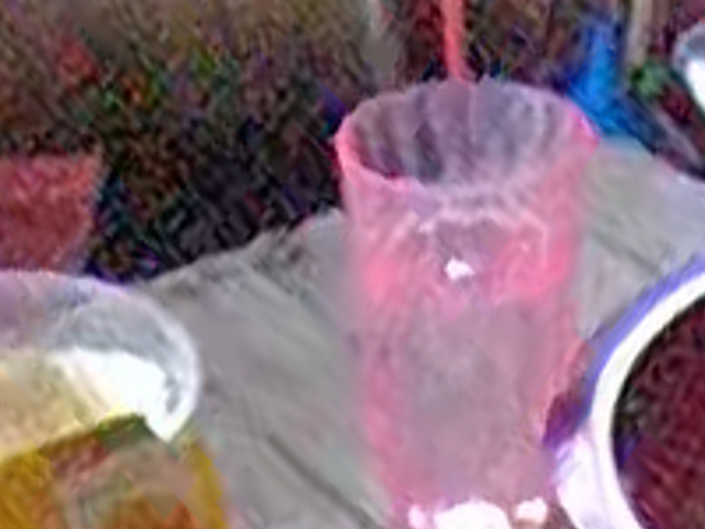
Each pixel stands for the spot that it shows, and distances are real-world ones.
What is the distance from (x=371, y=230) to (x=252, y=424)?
0.352ft

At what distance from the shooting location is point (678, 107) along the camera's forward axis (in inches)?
80.22

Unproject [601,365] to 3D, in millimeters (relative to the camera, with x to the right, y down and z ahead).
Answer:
(72, 29, 613)

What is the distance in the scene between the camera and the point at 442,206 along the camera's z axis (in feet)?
2.037

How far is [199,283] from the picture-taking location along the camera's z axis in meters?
0.764

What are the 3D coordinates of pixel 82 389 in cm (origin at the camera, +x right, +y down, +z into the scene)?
(-8.8, 4.1, 67.8)

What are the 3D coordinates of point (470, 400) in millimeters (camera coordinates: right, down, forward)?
(35, 40, 626)

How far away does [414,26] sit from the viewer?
196.1cm

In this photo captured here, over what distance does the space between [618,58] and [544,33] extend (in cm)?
9.6

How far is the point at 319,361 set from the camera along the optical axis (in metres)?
0.747

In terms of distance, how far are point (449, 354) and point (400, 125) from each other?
0.230 ft

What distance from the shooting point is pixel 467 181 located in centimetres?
62.2

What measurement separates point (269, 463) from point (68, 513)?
0.363ft

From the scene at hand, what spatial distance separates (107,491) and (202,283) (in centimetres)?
17.9

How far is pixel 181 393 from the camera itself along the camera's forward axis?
2.111 feet

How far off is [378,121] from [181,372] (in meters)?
0.104

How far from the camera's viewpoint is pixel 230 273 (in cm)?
77.3

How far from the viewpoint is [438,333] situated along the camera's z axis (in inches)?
24.51
